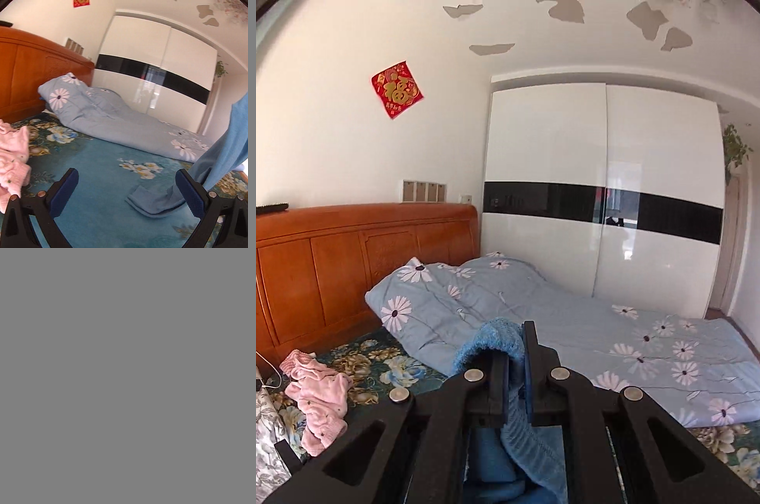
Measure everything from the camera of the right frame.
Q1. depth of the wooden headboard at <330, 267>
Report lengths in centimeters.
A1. The wooden headboard at <330, 267> lies at roughly 84.0 centimeters from the camera.

